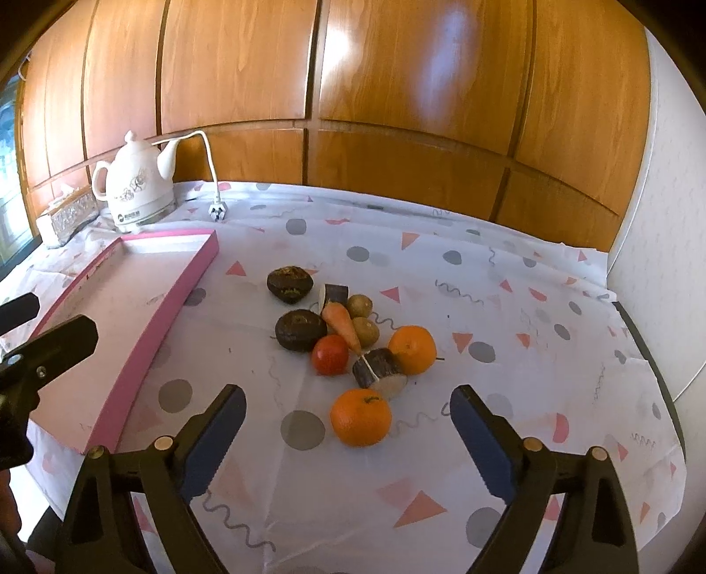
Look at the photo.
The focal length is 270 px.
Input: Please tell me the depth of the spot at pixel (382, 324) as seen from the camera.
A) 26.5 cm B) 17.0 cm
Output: A) 26.5 cm
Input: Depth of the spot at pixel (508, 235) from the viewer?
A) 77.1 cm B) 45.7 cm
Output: B) 45.7 cm
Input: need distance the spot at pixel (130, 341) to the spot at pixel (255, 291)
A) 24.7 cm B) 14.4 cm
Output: B) 14.4 cm
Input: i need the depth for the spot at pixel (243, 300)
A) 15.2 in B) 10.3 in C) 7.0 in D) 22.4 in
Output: B) 10.3 in
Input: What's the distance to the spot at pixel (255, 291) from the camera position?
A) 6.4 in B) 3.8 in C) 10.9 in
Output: C) 10.9 in
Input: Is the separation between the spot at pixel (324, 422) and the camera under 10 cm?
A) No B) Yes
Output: A) No
